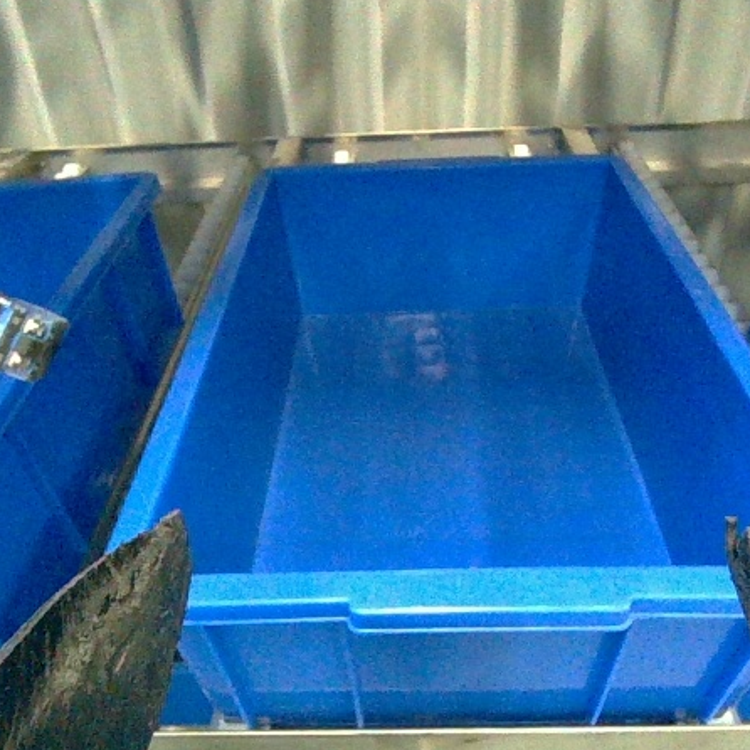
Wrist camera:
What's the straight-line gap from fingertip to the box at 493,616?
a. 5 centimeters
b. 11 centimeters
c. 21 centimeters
c.

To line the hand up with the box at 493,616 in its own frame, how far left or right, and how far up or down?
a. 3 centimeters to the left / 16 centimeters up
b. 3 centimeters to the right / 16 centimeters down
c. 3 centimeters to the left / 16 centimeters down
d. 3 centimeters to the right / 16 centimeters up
b.

